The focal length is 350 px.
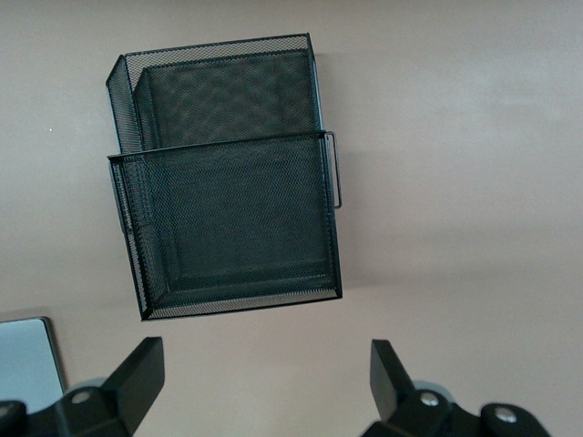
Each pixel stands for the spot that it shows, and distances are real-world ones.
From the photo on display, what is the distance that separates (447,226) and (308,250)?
0.230 m

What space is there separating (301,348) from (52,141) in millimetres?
516

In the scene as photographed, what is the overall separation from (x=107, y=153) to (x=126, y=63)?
15.2cm

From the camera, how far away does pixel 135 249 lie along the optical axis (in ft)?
1.396

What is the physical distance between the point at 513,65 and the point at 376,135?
0.755 feet

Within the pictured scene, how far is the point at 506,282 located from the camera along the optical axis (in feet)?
1.916

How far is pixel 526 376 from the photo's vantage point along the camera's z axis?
2.006 feet

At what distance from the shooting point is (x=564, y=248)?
0.576m

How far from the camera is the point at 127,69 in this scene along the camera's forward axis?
0.453 m

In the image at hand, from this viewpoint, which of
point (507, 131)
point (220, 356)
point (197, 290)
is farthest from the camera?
point (220, 356)

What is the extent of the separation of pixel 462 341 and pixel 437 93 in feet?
1.357

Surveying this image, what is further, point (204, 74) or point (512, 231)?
point (512, 231)

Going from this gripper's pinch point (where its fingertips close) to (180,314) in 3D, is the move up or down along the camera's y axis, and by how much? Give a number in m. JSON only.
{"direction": "down", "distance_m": 0.056}

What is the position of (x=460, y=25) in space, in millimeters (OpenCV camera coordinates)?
(248, -290, 519)

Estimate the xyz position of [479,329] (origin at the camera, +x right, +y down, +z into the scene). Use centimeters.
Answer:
(31.7, 18.6, 59.6)

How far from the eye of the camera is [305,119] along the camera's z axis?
53.6 centimetres

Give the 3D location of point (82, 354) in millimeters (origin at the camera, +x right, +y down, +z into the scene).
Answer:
(-360, 230, 595)

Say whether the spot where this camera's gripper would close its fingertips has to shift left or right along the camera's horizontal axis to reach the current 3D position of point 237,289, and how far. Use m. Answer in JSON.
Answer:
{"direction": "left", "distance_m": 0.067}

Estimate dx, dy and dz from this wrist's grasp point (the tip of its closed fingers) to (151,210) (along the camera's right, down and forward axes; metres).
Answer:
(-0.171, -0.071, 0.286)

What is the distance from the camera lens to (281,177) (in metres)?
0.478

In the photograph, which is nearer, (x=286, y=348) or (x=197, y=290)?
(x=197, y=290)

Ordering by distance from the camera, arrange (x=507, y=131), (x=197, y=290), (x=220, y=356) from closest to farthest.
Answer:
1. (x=197, y=290)
2. (x=507, y=131)
3. (x=220, y=356)

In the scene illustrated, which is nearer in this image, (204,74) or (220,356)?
(204,74)

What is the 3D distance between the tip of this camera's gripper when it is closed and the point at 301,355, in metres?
0.470

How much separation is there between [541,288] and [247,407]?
543 mm

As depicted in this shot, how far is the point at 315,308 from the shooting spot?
58.7 centimetres

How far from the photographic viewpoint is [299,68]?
522 millimetres
